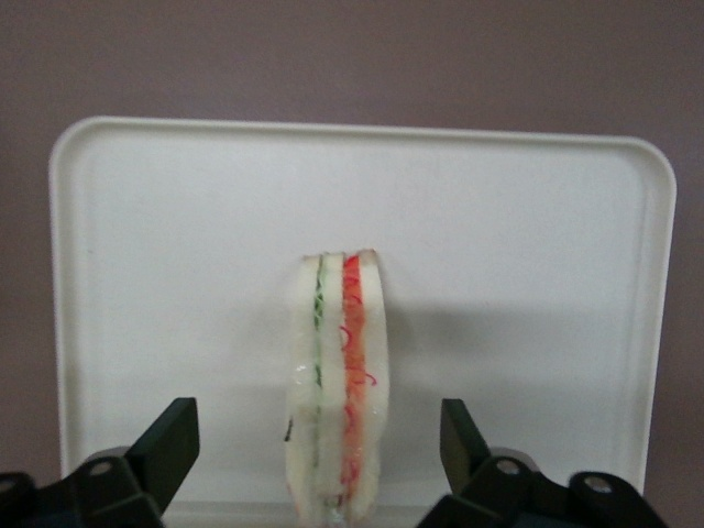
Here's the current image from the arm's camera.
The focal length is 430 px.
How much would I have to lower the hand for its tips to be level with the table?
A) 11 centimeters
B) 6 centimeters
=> A)
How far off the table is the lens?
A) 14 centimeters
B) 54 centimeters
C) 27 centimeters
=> C)
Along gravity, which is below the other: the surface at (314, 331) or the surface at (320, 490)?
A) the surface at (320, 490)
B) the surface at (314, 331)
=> B)
